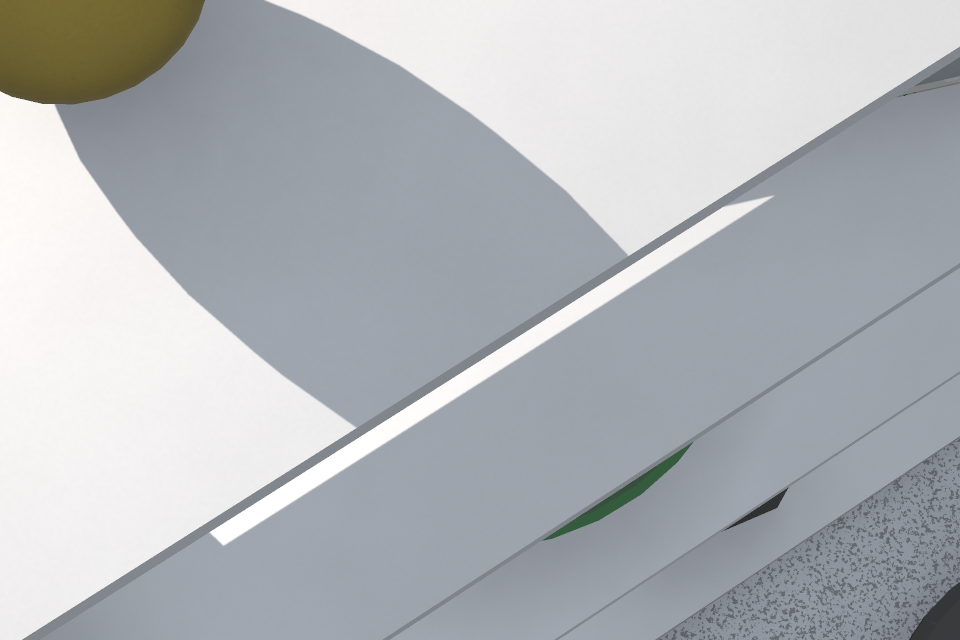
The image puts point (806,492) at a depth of 34.7 inches.
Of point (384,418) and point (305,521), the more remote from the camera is point (305,521).
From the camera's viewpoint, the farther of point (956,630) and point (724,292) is point (956,630).
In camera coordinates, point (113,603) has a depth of 20.0 inches.
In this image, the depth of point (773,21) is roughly 14.0 inches.
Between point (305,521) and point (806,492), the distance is 16.0 inches.
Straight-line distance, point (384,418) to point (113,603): 7.4 inches.
